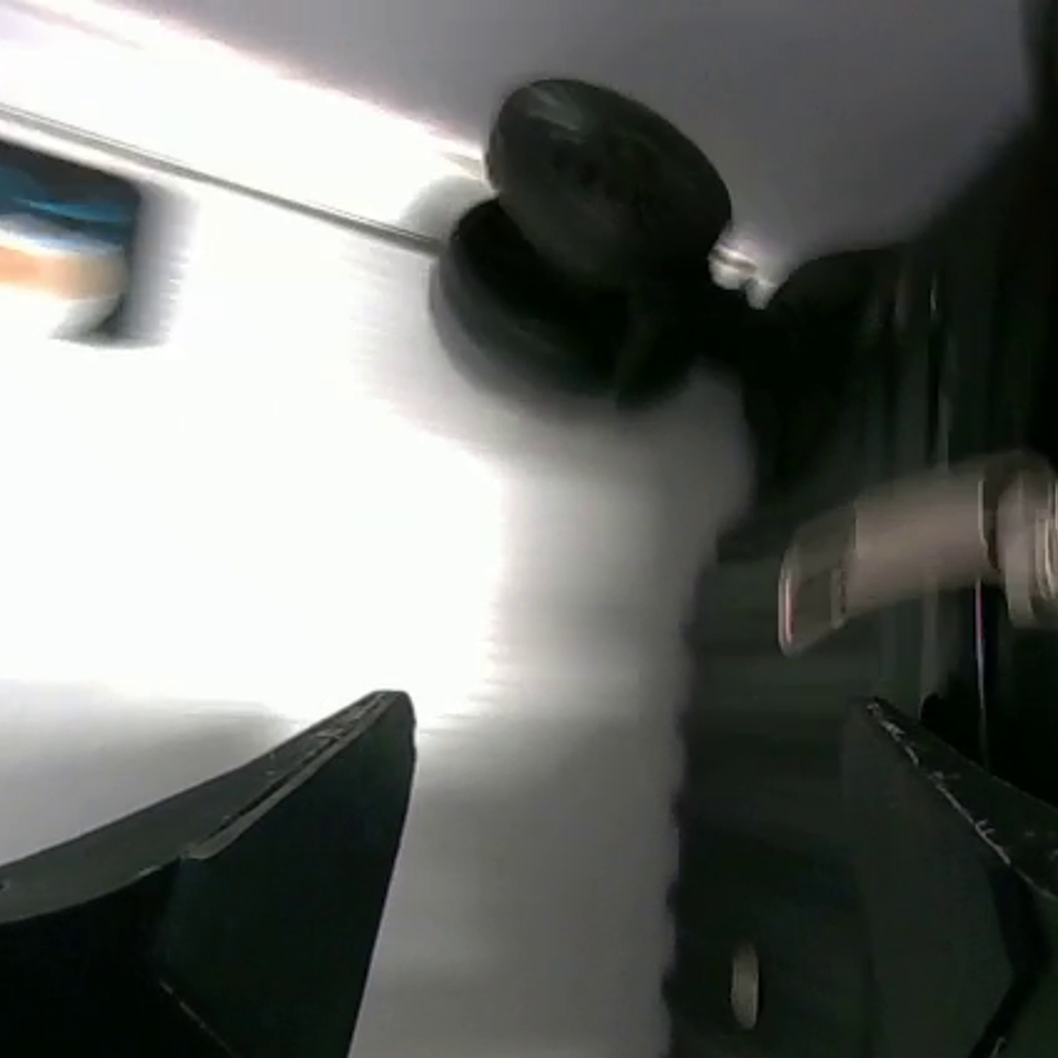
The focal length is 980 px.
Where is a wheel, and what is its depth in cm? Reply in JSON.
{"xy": [605, 185], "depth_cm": 19.6}
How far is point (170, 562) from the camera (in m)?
0.17
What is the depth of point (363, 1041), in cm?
18.6
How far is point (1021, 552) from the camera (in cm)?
13.9
